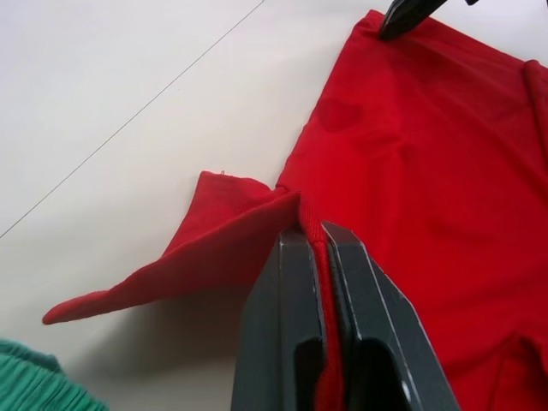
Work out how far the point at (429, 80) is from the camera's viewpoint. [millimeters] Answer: 296
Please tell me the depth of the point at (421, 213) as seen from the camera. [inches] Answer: 8.1
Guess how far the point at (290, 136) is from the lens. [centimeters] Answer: 24.8
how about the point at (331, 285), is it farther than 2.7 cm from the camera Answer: yes
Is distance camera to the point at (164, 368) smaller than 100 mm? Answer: no
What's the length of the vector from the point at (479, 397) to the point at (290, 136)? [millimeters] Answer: 187
